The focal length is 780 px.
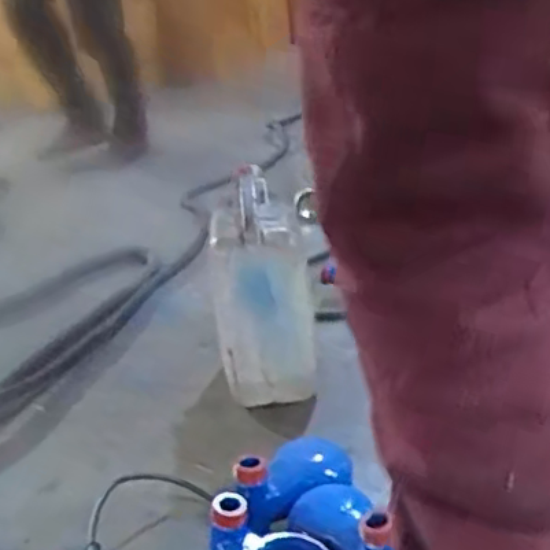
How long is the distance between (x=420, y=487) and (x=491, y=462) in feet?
0.09

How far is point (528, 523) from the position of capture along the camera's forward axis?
269mm

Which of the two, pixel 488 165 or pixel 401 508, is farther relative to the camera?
pixel 401 508

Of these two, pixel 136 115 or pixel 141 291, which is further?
pixel 136 115

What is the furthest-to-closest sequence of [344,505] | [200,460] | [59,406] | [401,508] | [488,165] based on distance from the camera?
[59,406] → [200,460] → [344,505] → [401,508] → [488,165]

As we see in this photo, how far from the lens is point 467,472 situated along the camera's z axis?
0.27 meters

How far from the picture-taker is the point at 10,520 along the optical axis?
83.7cm

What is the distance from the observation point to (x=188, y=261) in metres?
1.34

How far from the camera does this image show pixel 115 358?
3.612 ft

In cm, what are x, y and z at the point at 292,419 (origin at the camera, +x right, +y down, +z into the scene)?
(2.2, 18.0, 97.0)

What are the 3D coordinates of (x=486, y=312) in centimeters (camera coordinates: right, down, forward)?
(7.0, 1.2, 26.1)

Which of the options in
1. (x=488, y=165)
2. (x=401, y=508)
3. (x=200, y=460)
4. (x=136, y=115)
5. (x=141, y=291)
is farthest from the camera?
(x=136, y=115)

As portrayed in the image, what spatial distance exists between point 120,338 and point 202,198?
0.48m

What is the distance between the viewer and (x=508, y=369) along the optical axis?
264 millimetres

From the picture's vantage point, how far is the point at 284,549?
2.180ft

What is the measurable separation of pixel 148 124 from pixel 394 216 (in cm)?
229.8

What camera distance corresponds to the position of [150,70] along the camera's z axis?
2.56 meters

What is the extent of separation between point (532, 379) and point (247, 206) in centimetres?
64.6

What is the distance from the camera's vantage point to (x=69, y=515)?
0.85 meters

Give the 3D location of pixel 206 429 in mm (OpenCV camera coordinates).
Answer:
(-83, 186, 930)

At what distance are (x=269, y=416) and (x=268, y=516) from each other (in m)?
0.24

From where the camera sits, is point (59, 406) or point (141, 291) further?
point (141, 291)
